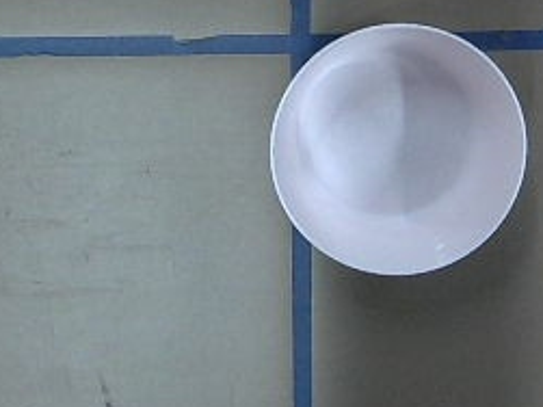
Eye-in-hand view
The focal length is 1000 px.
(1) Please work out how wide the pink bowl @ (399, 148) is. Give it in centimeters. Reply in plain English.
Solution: The pink bowl @ (399, 148) is roughly 12.0 cm across.
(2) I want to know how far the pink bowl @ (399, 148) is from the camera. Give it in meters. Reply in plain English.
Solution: The distance from the camera to the pink bowl @ (399, 148) is 0.507 m.
